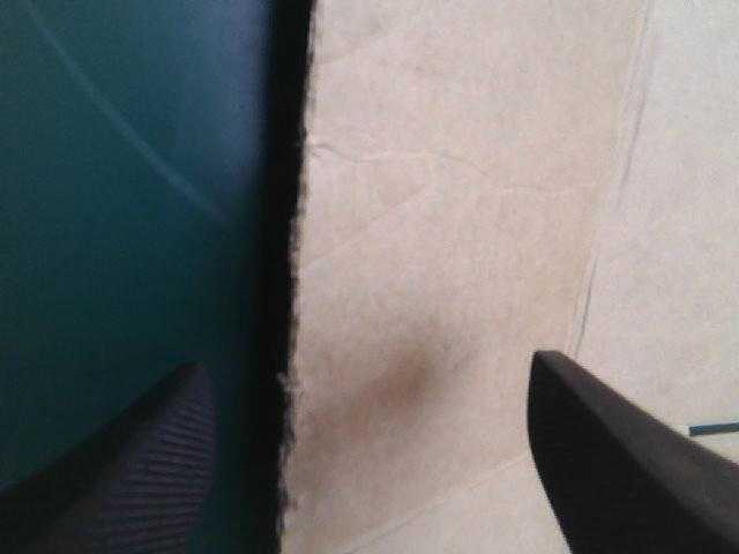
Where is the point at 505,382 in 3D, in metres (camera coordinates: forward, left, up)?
(0.175, -0.043, -0.041)

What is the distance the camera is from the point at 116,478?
77 millimetres

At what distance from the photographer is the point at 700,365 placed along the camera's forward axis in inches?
7.87

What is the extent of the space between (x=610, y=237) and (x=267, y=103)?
0.112 m

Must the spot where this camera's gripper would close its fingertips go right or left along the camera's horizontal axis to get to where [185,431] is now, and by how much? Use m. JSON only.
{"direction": "left", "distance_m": 0.033}

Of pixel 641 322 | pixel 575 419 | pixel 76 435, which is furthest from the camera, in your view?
pixel 641 322

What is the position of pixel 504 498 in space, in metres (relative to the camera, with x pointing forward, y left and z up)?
(0.187, -0.045, -0.081)

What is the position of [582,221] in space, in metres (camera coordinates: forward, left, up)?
(0.172, -0.065, 0.008)

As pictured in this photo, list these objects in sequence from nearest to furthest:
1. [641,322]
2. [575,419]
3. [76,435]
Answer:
[575,419] → [76,435] → [641,322]

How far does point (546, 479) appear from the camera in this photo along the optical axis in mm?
110

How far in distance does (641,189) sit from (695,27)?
0.048 meters

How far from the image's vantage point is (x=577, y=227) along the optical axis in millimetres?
172

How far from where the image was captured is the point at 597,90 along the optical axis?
16.1cm

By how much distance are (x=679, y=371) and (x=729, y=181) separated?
6.6cm

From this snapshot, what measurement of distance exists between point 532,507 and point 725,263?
10.4cm

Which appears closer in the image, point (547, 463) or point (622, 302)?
point (547, 463)

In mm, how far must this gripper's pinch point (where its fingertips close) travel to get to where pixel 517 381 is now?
73

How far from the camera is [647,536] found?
0.074 m

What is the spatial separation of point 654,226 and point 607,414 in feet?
0.361

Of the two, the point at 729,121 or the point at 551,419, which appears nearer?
the point at 551,419

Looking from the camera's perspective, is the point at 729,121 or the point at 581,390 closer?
the point at 581,390

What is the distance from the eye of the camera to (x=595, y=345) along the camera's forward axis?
0.185 meters

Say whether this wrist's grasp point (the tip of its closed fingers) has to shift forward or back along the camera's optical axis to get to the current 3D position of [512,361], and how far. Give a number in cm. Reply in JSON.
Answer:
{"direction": "forward", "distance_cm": 5.4}

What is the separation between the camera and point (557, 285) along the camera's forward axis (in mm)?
175

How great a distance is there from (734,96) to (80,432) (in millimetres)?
205

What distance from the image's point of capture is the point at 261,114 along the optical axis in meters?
0.130

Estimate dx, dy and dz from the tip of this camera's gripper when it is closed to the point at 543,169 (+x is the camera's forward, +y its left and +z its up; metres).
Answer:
(0.041, -0.049, 0.054)
